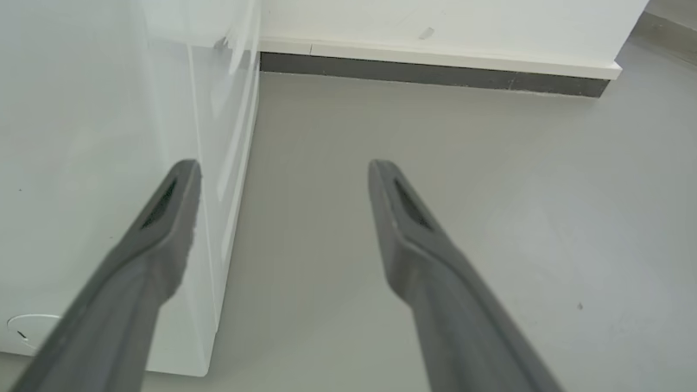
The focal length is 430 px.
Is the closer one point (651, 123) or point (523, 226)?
point (523, 226)

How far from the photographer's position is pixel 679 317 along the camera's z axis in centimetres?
59.5

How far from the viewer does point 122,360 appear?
0.064 m

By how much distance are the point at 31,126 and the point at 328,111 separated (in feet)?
2.041

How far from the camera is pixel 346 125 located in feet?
2.464

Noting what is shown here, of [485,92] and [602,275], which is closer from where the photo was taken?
[602,275]

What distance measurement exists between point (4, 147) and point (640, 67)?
1.208 m

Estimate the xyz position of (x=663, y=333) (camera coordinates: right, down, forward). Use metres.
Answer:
(0.372, 0.162, 0.575)

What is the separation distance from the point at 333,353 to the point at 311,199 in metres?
0.222

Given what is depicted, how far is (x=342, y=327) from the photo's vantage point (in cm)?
50.6

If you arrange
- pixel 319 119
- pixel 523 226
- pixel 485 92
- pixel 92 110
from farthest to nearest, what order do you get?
pixel 485 92 > pixel 319 119 > pixel 523 226 > pixel 92 110

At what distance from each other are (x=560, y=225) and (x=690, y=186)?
28.4 centimetres

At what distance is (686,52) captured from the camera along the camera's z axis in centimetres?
111.4

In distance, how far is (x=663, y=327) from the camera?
582mm

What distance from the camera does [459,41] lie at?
80.2cm

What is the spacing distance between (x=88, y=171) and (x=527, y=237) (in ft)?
1.932

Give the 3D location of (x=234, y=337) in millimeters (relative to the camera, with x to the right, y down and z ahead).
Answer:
(-127, 157, 473)

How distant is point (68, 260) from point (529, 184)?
2.151 feet

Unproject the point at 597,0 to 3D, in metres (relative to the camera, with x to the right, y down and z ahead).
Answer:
(0.426, -0.337, 0.760)

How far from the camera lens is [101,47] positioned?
146mm

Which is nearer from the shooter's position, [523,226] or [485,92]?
[523,226]

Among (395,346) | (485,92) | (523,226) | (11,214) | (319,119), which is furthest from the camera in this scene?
(485,92)

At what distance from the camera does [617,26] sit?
2.614 ft
